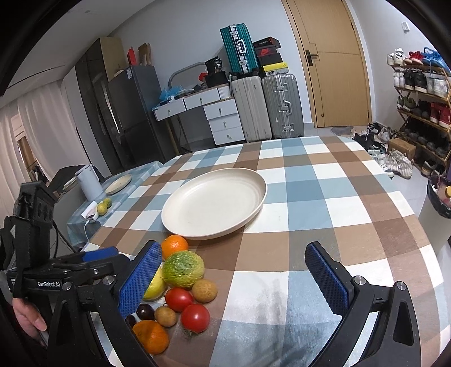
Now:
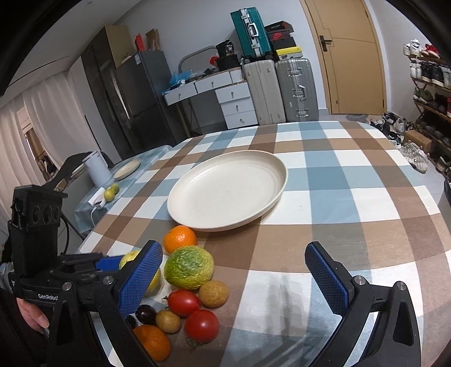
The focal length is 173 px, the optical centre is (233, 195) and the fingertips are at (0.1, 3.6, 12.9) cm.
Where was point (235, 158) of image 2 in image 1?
[222, 175]
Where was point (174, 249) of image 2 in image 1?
[169, 254]
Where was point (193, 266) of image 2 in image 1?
[187, 266]
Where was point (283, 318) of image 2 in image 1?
[266, 310]
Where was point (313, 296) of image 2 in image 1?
[290, 290]
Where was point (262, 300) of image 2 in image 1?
[247, 296]
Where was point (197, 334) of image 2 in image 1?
[192, 325]
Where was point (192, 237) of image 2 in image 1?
[185, 244]
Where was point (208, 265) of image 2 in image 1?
[199, 266]
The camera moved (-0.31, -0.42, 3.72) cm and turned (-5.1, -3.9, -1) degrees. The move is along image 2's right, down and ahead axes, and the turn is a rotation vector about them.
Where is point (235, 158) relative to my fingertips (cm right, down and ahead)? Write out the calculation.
In image 1: (222, 175)
Lens distortion: small
With the camera's turn undone = (222, 175) rotated by (5.1, 3.9, 1) degrees = (234, 159)
Parallax in x = 234 - 235 = -1 px, too small to triangulate
Depth by eye: about 36.4 cm
Right of the camera = (x - centre x) * depth / focal length = (235 - 233) * 36.4 / 173 = 0.4 cm
Down from the camera = (y - centre y) * depth / focal length = (158 - 195) * 36.4 / 173 = -7.8 cm
From the fingertips = (right, down, depth) - fingertips = (0.4, -7.8, 36.4) - (0.1, 3.6, 12.9) = (0.3, -11.4, 23.5) cm
Would the fingertips close on that exact spot? no
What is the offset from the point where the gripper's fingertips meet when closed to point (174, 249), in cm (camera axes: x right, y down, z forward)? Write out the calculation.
In image 1: (169, 254)
Lens distortion: too large to triangulate
Depth by eye: about 19.0 cm
Right of the camera: about -7.0 cm
Down from the camera: about 6.4 cm
From the fingertips = (right, down, depth) - fingertips = (-7.0, 6.4, 19.0) - (0.1, 3.6, 12.9) = (-7.1, 2.8, 6.1) cm
Would the fingertips close on that exact spot? no
